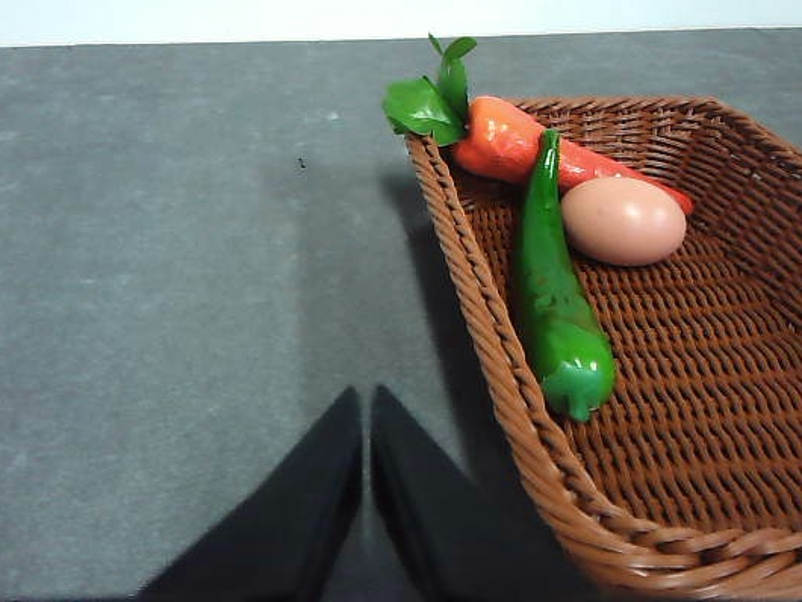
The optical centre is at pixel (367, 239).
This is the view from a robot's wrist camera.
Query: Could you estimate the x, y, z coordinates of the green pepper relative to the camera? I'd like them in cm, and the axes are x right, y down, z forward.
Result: (7.4, 3.8, 25.8)
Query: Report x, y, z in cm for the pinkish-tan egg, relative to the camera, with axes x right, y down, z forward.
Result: (12.3, -1.0, 33.2)
